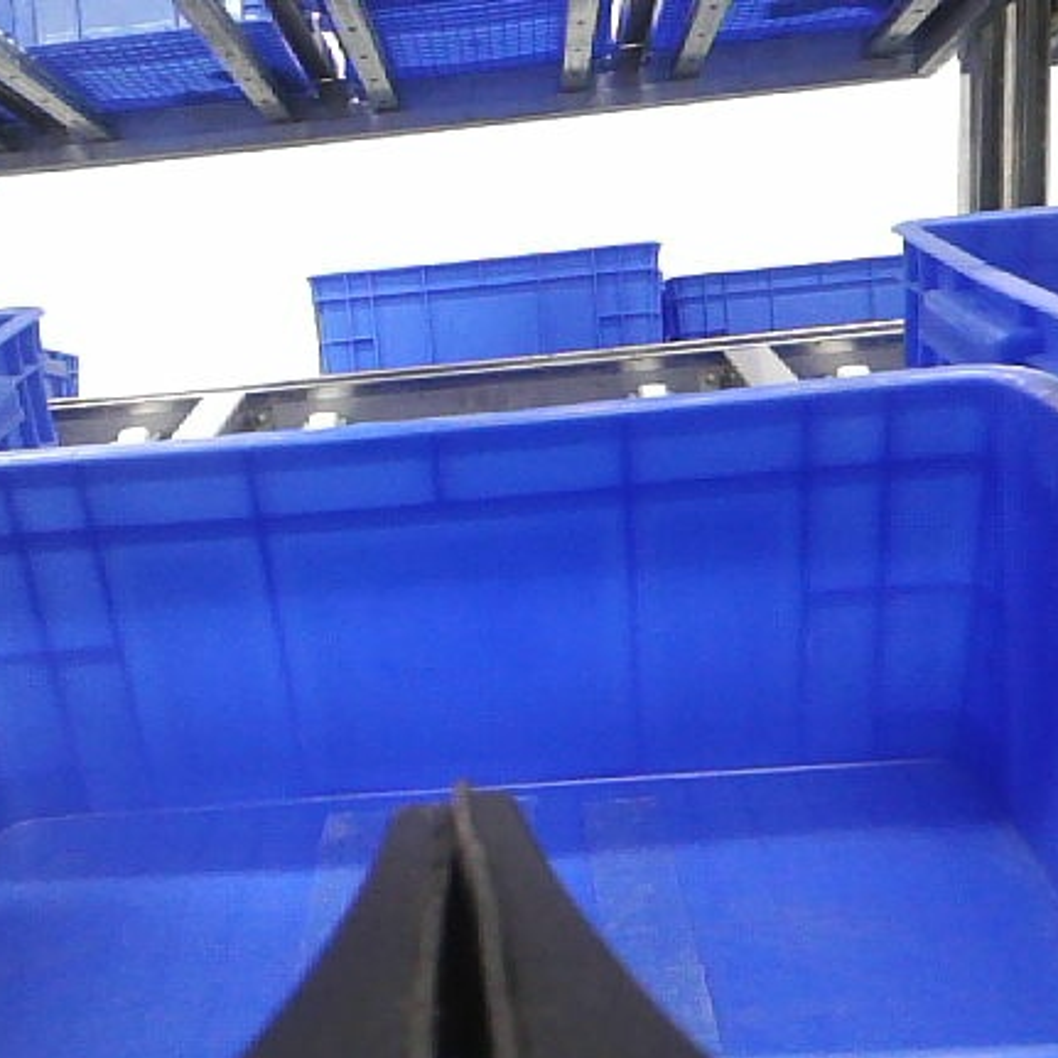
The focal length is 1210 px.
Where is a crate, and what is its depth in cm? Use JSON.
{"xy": [573, 300], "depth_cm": 147.7}
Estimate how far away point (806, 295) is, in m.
1.786
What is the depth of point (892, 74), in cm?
200.5
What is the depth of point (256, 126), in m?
2.055
